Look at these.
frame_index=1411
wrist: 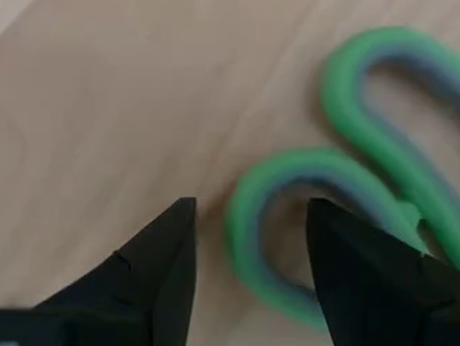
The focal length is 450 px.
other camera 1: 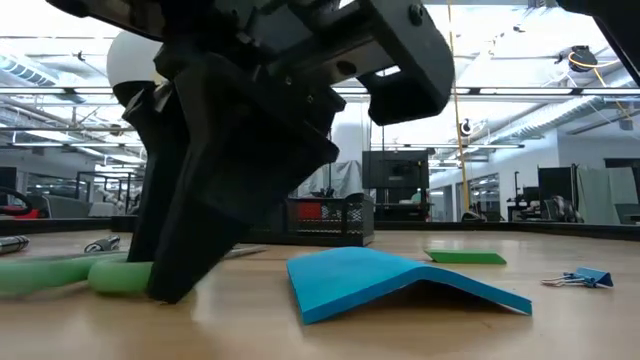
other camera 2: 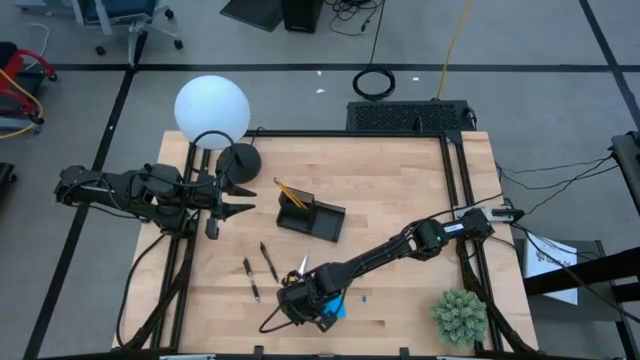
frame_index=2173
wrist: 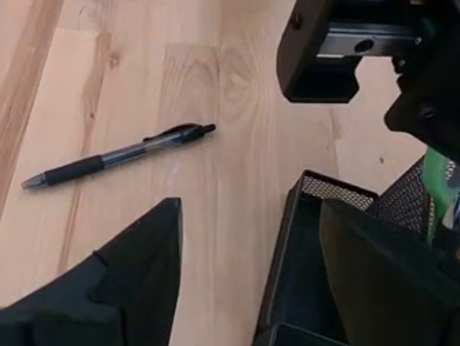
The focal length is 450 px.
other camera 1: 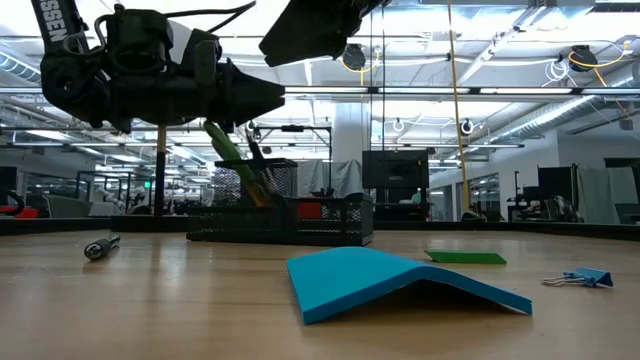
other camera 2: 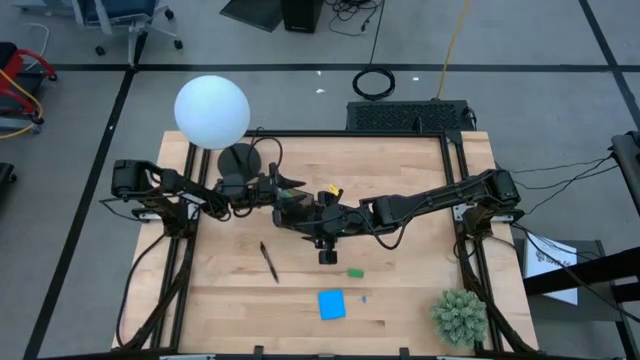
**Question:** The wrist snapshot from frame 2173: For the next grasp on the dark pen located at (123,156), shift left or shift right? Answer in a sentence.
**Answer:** That's left.

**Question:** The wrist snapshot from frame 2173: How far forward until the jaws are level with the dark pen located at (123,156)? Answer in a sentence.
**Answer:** The dark pen located at (123,156) is 194 mm ahead.

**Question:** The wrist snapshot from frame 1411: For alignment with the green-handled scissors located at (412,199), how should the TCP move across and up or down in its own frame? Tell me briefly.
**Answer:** Roughly 41 mm to the right and 3 mm up.

